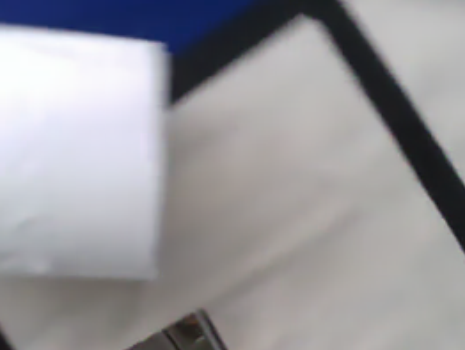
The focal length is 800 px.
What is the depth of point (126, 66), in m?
0.350
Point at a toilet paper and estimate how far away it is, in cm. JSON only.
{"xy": [31, 105], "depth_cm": 33.7}
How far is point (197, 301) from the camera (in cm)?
44.6
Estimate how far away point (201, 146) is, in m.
0.447
